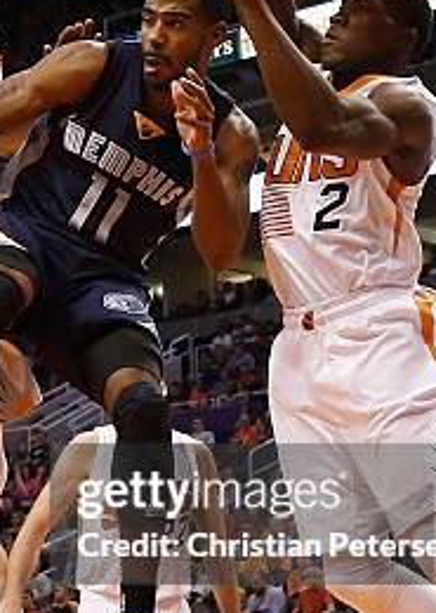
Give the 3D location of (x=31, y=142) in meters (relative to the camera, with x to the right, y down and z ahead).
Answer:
(-0.57, -0.50, 5.76)

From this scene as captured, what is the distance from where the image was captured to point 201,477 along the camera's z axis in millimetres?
6175

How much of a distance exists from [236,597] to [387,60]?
197 centimetres

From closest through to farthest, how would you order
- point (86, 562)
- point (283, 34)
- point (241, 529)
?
point (283, 34) → point (86, 562) → point (241, 529)

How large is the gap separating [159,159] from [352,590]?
1.39 m

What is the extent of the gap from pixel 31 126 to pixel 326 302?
1055mm

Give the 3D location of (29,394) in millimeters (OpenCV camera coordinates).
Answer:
(-583, 273, 5836)

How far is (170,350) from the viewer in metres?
24.7

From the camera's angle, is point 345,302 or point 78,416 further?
point 78,416

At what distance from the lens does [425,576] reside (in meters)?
5.77

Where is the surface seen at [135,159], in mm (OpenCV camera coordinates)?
(-243, -435, 5578)

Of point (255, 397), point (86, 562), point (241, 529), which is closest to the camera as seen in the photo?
point (86, 562)

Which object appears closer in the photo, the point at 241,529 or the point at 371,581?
the point at 371,581

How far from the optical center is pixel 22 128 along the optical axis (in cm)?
554

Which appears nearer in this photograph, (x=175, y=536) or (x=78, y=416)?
(x=175, y=536)

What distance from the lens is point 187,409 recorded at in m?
21.8

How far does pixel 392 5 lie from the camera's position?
560cm

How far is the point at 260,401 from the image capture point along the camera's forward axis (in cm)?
2132

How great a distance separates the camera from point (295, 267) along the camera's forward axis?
218 inches

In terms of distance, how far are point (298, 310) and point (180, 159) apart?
58 centimetres

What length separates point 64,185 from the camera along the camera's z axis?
557cm

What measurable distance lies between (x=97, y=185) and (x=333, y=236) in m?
0.71

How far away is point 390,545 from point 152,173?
1.30 m
